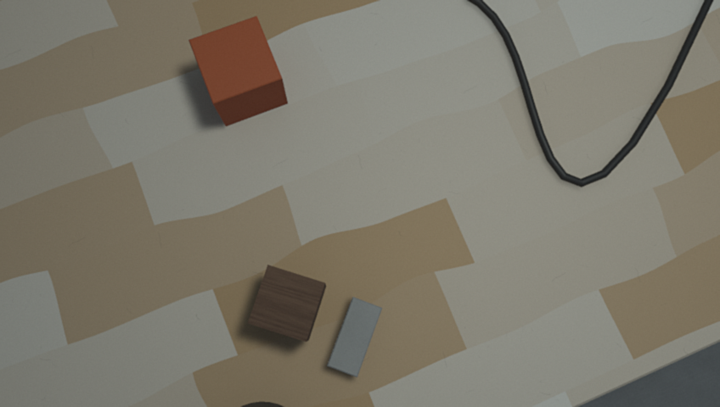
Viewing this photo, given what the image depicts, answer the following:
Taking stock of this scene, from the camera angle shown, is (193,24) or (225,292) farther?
(193,24)

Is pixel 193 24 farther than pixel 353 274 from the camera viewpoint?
Yes

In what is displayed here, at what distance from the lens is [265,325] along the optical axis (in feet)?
1.363

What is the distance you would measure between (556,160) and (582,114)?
49 mm

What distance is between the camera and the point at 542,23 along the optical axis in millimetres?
513

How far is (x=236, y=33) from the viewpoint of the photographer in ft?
1.457

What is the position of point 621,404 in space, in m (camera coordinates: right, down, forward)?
(0.453, 0.348, 1.052)

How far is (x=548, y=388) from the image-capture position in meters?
0.455

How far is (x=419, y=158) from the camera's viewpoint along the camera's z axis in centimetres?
48.6

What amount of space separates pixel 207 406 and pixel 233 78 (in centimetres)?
24.0

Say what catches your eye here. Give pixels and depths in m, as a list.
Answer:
- cube (287, 303): 0.419 m
- block (354, 337): 0.442 m

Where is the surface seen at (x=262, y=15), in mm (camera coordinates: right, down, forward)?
(-81, -157, 505)

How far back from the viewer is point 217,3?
0.505 metres

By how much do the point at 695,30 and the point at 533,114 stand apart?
16.1cm

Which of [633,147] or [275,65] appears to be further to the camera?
[633,147]

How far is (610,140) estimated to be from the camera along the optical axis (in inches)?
19.48

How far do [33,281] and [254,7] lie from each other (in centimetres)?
27.8

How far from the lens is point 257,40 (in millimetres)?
444
